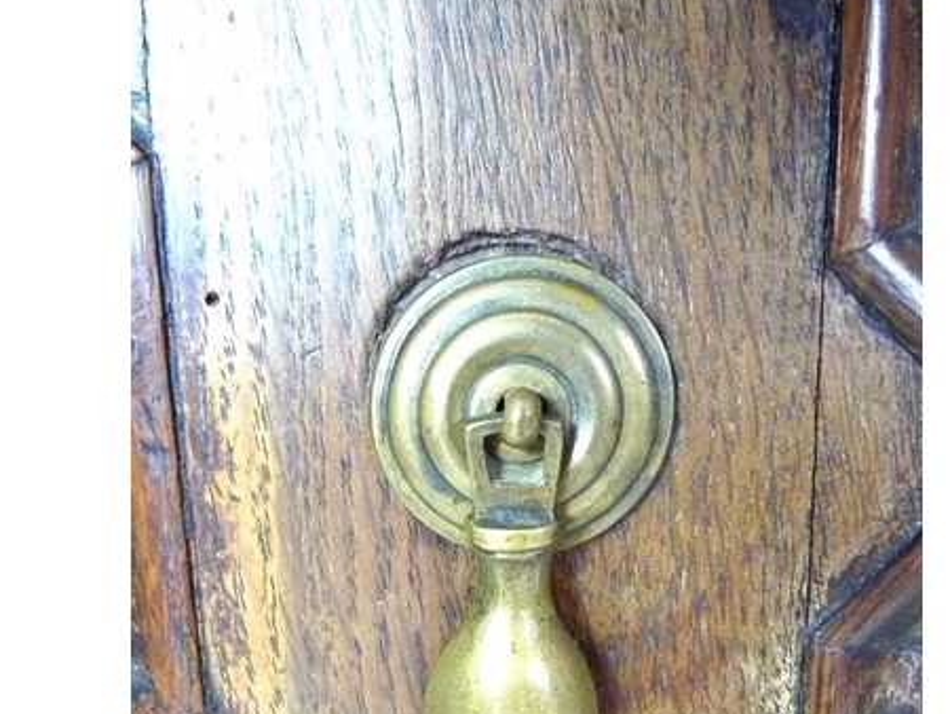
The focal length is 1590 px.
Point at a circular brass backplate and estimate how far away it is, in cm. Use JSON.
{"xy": [533, 353], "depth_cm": 20.1}
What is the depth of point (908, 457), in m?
0.208
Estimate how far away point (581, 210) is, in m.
0.202
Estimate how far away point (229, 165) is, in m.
0.201
